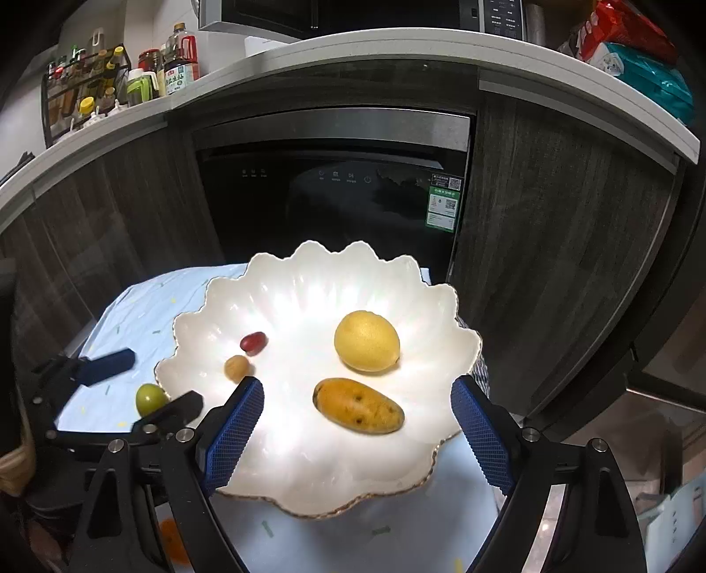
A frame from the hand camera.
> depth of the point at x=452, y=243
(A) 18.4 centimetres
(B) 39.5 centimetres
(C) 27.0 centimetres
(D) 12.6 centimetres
B
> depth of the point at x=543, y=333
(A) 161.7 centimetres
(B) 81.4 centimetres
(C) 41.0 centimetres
C
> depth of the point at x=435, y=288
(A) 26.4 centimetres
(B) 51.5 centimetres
A
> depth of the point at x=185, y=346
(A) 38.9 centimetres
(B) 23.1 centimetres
B
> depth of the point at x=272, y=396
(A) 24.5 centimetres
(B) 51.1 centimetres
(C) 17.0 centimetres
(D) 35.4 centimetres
A
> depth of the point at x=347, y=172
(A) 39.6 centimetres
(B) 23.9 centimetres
A
